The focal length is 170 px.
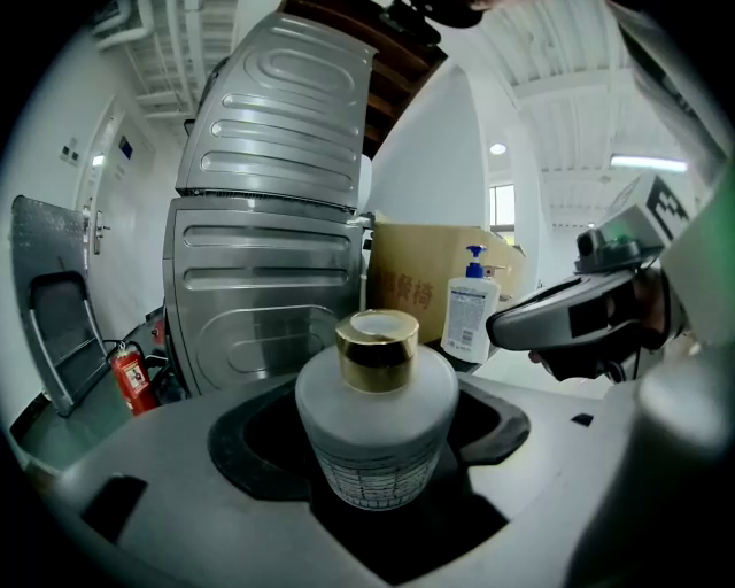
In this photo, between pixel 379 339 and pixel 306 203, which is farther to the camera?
pixel 306 203

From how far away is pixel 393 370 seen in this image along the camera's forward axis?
0.220ft

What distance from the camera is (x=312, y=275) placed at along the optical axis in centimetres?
43.4

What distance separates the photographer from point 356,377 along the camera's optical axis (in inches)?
2.78

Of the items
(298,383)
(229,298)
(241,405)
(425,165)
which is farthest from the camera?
(425,165)

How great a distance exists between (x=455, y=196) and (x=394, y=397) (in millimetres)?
1252

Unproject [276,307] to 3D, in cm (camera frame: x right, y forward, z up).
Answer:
(-23.0, 39.2, -3.6)

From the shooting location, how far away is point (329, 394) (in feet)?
0.24

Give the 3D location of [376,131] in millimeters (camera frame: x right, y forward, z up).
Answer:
(53, 1285, 1522)

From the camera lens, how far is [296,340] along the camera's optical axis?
17.16 inches

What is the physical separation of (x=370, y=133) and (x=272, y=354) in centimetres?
185.7

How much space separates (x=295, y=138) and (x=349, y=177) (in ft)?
0.59

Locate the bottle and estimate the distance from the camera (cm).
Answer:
[374,419], 5.8 cm

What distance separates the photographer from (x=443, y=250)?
494 mm

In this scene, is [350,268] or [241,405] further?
[350,268]

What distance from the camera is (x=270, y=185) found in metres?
0.33

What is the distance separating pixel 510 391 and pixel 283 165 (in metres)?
0.53

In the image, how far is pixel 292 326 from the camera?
424 millimetres
